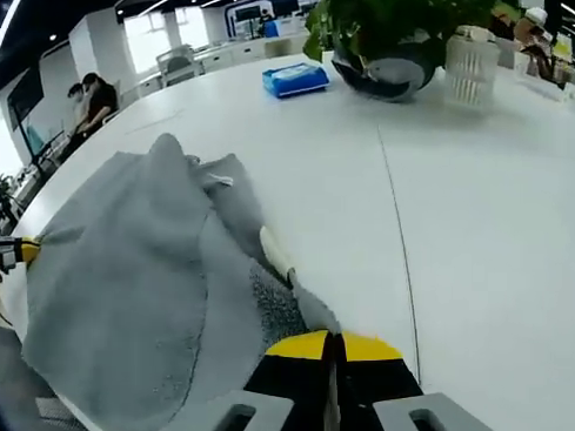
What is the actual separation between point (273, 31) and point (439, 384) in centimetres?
338.8

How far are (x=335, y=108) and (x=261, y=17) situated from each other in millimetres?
5740

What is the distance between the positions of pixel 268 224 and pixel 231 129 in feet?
0.76

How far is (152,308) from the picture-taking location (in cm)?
14.0

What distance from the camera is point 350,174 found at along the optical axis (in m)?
0.23

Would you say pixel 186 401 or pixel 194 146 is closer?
pixel 186 401

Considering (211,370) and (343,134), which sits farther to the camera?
(343,134)

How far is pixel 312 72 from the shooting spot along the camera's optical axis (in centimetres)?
41.4

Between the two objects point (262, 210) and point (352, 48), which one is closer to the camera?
point (262, 210)

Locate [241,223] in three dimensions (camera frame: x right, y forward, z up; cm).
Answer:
(-3.5, 18.6, -0.6)

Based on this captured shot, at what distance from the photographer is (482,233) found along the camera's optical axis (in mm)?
145

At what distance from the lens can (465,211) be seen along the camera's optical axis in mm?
164

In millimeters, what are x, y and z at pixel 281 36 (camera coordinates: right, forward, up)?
(-164, 2407, 2118)

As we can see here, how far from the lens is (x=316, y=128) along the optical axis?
1.016 ft

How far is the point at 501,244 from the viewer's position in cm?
13.3

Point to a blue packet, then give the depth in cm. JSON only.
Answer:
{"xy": [295, 79], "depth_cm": 41.3}

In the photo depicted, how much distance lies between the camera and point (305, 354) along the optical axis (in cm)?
8.6

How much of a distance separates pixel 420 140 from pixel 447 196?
0.10 metres
